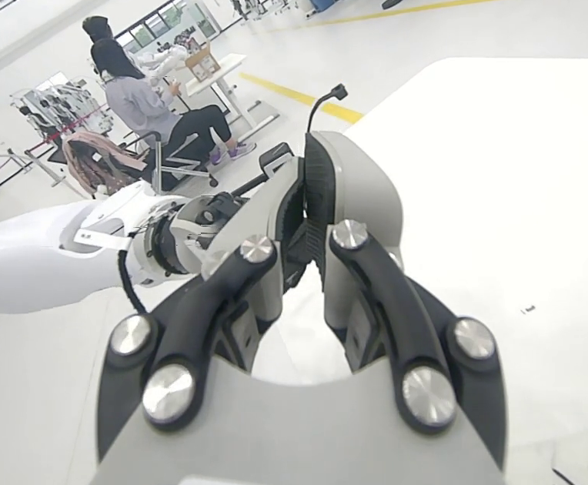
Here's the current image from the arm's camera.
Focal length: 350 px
closer one (the surface at column 472, row 367, the surface at column 581, row 188) = The surface at column 472, row 367
excess range of the surface at column 268, row 7 relative to the surface at column 237, row 61 = 256.0 centimetres
Distance (the surface at column 268, row 7, the surface at column 566, row 103) = 605.0 centimetres
proximity winner the surface at column 66, row 254 vs the surface at column 497, row 65 = The surface at column 66, row 254
3D dist the surface at column 497, row 65 to the surface at column 472, row 367 = 67.0 centimetres
